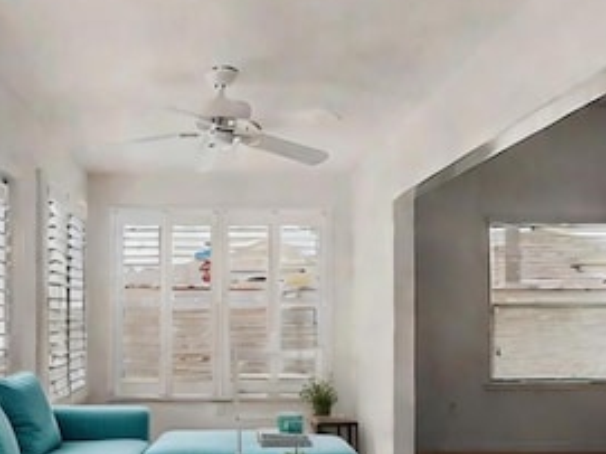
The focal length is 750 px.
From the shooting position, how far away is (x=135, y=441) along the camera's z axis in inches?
179

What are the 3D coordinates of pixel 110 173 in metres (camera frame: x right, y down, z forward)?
(-1.84, -0.51, 7.01)

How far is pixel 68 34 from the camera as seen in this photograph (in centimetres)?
364

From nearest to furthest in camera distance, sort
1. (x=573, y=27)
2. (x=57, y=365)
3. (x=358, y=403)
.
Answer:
(x=573, y=27)
(x=57, y=365)
(x=358, y=403)

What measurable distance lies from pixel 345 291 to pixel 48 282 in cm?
297

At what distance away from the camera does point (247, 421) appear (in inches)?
248

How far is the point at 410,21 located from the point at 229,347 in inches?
160

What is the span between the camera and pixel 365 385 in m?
6.39

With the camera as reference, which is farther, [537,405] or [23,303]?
[537,405]

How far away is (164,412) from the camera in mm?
6816

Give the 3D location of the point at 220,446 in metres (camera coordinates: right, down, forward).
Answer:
(-0.52, 1.37, 4.53)

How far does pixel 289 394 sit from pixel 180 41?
4.11m

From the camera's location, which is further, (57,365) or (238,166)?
(238,166)

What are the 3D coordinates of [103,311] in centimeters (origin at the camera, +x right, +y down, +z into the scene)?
(-189, 81, 685)

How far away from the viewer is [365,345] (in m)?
6.45

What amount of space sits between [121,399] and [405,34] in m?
4.49

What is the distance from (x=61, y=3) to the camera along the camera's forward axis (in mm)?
3271

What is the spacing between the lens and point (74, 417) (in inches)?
181

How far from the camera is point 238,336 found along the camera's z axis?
22.8ft

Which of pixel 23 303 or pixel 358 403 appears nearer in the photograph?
pixel 23 303

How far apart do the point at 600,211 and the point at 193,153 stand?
3739 mm

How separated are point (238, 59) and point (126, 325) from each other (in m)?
3.61

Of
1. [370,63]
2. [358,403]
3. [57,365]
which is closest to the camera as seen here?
[370,63]
